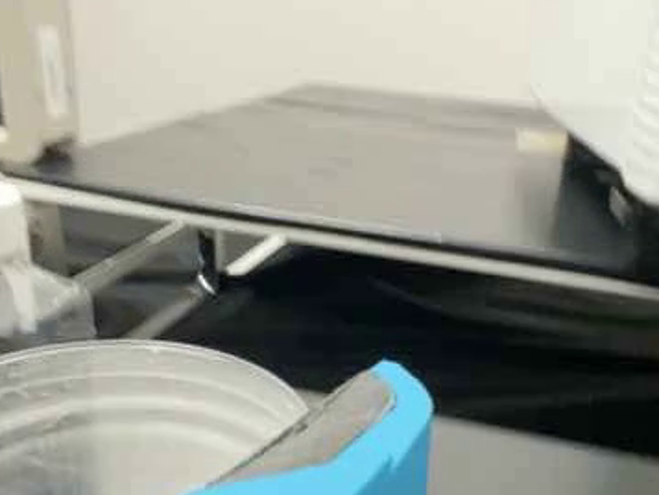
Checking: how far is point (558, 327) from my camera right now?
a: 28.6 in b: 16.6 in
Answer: a
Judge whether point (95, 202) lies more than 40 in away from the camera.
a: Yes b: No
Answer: b
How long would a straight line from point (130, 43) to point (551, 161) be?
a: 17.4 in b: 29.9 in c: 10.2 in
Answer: b
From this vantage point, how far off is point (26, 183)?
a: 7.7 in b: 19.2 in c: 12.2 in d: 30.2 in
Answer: b
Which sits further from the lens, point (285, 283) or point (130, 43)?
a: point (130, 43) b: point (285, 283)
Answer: a
